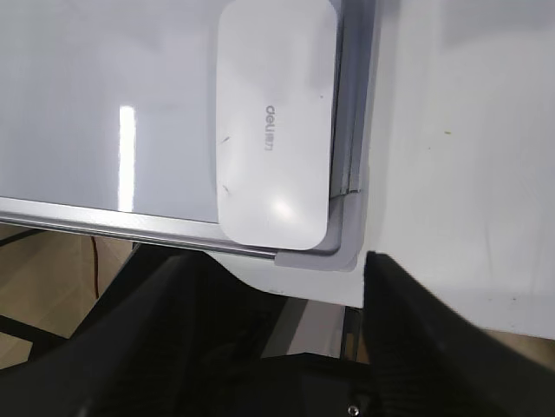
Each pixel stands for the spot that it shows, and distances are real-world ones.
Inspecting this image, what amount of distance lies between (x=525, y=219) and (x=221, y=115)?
0.177m

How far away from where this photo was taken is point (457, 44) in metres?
0.232

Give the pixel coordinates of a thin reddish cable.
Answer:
(95, 269)

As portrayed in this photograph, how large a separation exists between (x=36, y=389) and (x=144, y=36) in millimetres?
239

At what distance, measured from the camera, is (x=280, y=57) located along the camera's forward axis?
8.48 inches

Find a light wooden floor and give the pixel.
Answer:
(43, 270)

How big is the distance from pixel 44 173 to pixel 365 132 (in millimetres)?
217

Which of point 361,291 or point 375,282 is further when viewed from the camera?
point 361,291

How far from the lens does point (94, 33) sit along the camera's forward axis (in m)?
0.270

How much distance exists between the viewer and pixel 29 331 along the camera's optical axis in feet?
1.726

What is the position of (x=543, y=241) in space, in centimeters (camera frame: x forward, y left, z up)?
(23.9, -14.7, -2.7)

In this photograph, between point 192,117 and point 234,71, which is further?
point 192,117

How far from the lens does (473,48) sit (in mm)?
231

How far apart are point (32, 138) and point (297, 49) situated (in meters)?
0.197

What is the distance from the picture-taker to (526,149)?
0.233 metres

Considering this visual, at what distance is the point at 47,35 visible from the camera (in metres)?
0.278

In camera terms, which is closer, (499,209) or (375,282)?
(375,282)

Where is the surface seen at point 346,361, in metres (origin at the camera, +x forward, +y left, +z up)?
(0.298, -0.047, -0.118)

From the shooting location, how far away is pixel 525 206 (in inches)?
9.38
